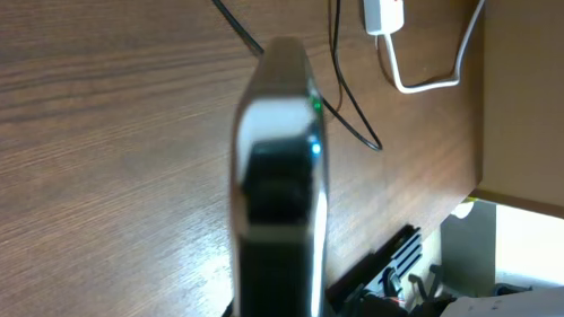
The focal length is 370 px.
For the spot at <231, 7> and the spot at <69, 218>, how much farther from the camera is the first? 7.1 cm.
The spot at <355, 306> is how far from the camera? 48.8 cm.
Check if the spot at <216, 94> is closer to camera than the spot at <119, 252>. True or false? False.
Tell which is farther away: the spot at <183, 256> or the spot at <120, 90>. The spot at <183, 256>.
